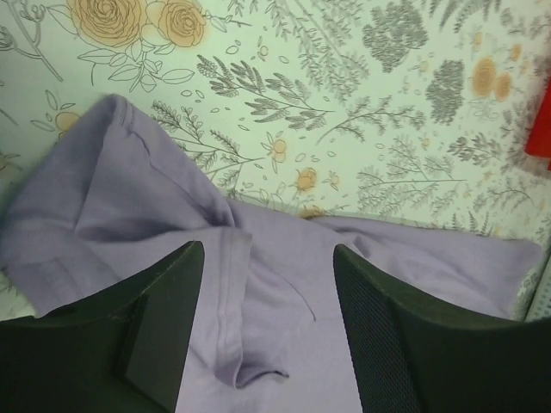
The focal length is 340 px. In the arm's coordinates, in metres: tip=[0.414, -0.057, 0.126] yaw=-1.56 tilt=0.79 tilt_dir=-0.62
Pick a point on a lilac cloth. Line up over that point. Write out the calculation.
Lilac cloth: pixel (115, 198)
Going straight down, the gripper lands at: (196, 204)
Gap right in the image ≈ -0.050 m
Gap up in the image ≈ 0.010 m
Image right, in the arm's axes = (cos(yaw), sin(yaw)) = (cos(-1.56), sin(-1.56)) = (0.011, -1.000)
Image up, in the arm's axes = (-sin(yaw), cos(yaw)) = (1.000, 0.011)
Move = gap right · image right + gap up · image up = -0.050 · (0.011, -1.000) + 0.010 · (1.000, 0.011) = (0.009, 0.050) m
Goal = tip + move = (0.414, -0.057) + (0.009, 0.050) = (0.423, -0.007) m
Length of the move = √(0.009² + 0.050²) = 0.051 m
Lined up to begin with (within 0.02 m)? 0.051 ≥ 0.02, so no
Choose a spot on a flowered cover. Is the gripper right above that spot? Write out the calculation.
Flowered cover: pixel (380, 109)
Going straight down, the gripper lands at: (196, 204)
Gap right in the image ≈ 0.170 m
Gap up in the image ≈ 0.064 m
Image right, in the arm's axes = (cos(yaw), sin(yaw)) = (cos(-1.56), sin(-1.56)) = (0.011, -1.000)
Image up, in the arm's axes = (-sin(yaw), cos(yaw)) = (1.000, 0.011)
Move = gap right · image right + gap up · image up = 0.170 · (0.011, -1.000) + 0.064 · (1.000, 0.011) = (0.066, -0.169) m
Goal = tip + move = (0.414, -0.057) + (0.066, -0.169) = (0.480, -0.226) m
Length of the move = √(0.066² + (-0.169)²) = 0.181 m
Lined up (within 0.02 m)? 0.181 ≥ 0.02, so no
